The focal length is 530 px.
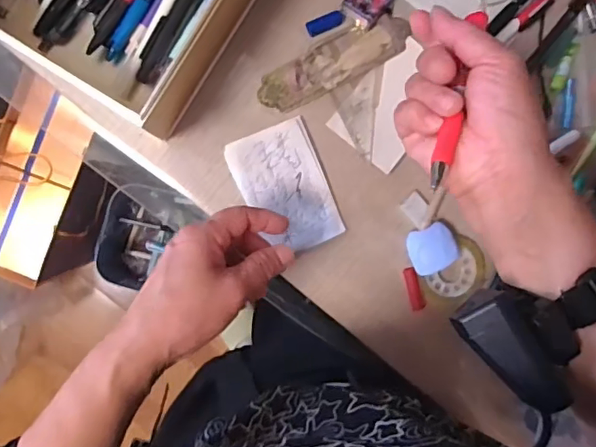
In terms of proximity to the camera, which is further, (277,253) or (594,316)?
(277,253)

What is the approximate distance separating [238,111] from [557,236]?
0.896ft

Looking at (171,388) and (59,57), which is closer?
(59,57)

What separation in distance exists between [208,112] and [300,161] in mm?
89

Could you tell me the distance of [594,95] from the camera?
0.483 metres

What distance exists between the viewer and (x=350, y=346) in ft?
1.615

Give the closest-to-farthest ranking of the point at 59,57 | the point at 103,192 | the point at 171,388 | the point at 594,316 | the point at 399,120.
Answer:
1. the point at 594,316
2. the point at 399,120
3. the point at 59,57
4. the point at 171,388
5. the point at 103,192

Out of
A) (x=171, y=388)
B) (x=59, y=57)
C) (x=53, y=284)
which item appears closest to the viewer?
(x=59, y=57)

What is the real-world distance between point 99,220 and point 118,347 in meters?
0.669

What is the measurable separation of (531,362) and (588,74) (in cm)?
32.0

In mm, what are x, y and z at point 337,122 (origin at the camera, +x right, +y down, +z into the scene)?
(34, -87, 456)

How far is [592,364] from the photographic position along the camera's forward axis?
0.292m

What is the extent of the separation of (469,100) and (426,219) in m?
0.178

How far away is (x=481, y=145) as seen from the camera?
293 mm

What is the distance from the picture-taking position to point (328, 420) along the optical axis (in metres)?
0.312

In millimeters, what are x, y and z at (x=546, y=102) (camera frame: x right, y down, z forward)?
(226, -110, 482)

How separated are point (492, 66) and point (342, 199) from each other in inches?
7.75

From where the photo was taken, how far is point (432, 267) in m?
0.460

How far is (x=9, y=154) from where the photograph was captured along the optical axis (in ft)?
2.702

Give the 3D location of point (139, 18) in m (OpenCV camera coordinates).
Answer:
(-0.129, -0.166, 0.428)

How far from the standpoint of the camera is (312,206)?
0.462 m

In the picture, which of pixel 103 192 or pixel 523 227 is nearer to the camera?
pixel 523 227

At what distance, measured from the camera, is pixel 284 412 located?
1.133 feet
